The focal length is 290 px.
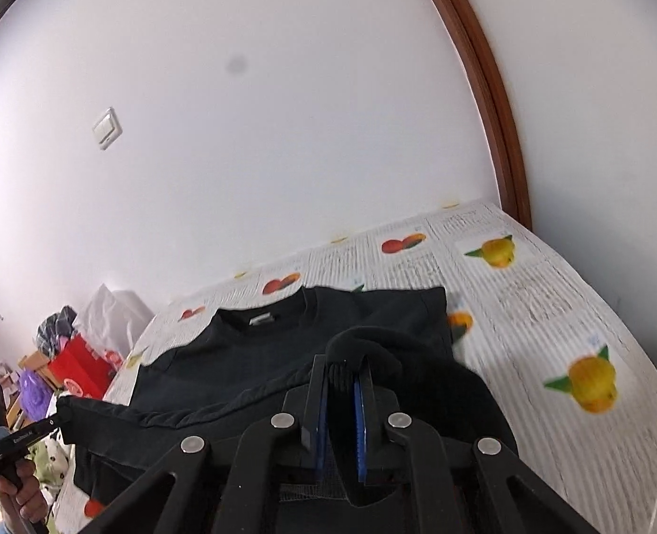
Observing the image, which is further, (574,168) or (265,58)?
(265,58)

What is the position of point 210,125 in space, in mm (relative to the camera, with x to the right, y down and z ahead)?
(-260, -315, 562)

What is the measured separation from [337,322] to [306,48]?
0.546 meters

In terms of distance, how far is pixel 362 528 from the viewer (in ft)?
0.493

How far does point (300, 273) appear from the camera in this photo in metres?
0.575

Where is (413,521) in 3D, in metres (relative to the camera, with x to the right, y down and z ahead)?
(0.017, 0.052, 0.042)

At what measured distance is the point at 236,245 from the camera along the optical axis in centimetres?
68.1

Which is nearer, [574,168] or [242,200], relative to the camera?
[574,168]

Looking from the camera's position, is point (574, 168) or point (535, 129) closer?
point (574, 168)

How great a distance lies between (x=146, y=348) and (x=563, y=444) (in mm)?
740

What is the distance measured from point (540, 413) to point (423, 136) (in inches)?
21.80

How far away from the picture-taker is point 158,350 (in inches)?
20.95

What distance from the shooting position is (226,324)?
454 millimetres

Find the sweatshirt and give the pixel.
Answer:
[239, 360]

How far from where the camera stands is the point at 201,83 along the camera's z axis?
51.7 centimetres

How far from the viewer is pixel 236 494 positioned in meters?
0.047

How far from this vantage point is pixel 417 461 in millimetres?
58

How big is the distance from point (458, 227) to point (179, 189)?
0.610 m
